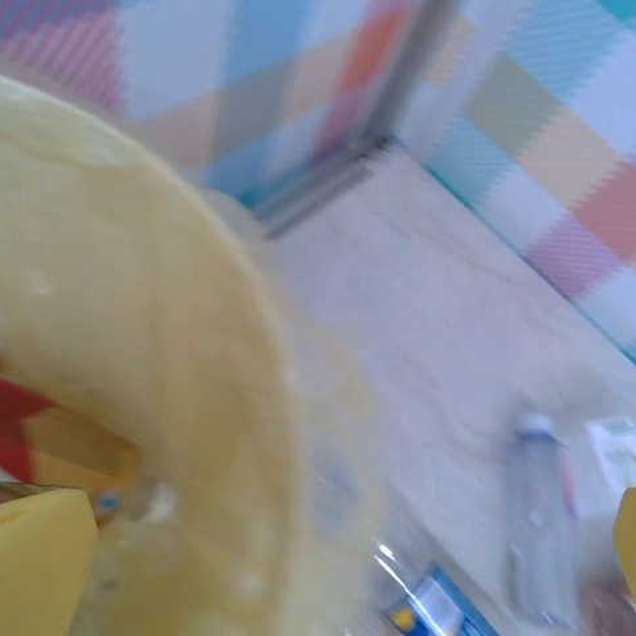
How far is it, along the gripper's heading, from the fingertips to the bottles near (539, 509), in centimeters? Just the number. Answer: 26.6
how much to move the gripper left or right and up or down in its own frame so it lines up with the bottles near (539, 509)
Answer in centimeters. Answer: right: 16.6; down: 27.6
